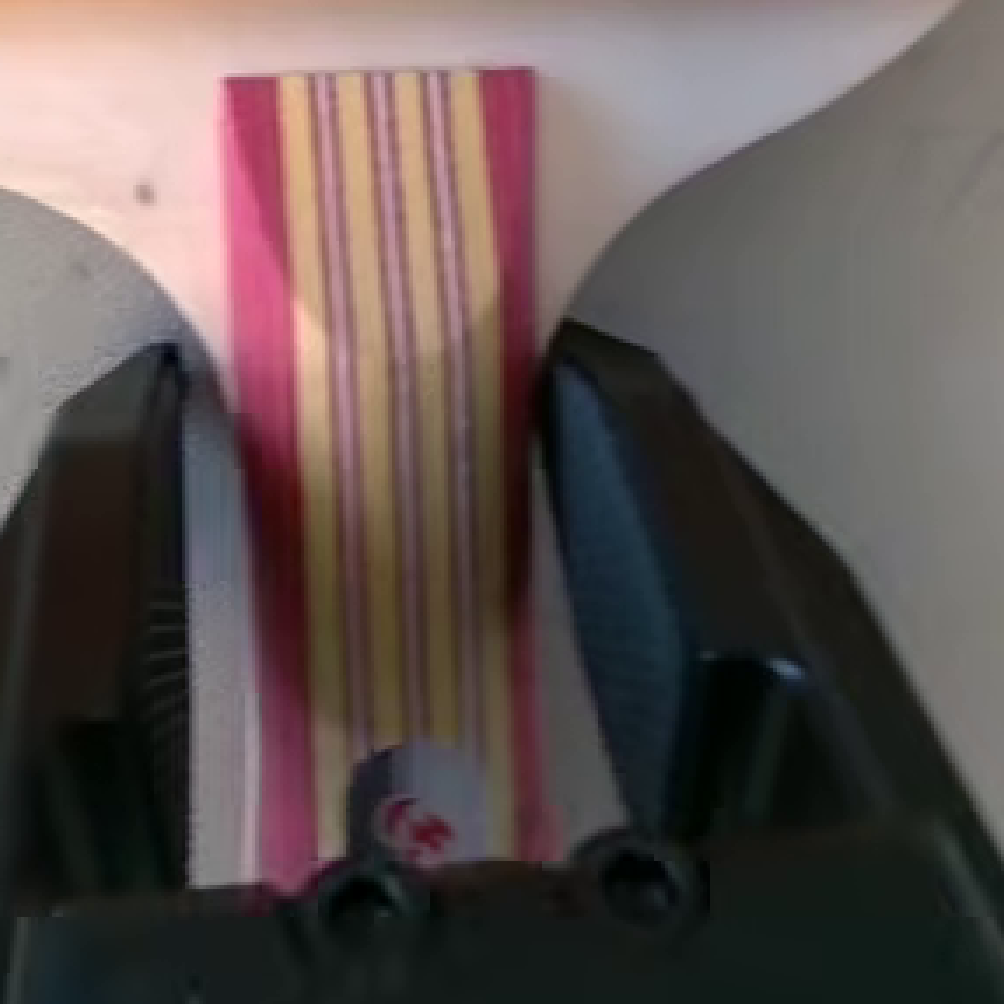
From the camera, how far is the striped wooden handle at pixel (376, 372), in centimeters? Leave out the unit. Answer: 11.2
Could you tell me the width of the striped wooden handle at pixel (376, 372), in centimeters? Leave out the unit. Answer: 2.4
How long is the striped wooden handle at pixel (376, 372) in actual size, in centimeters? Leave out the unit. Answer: 5.7
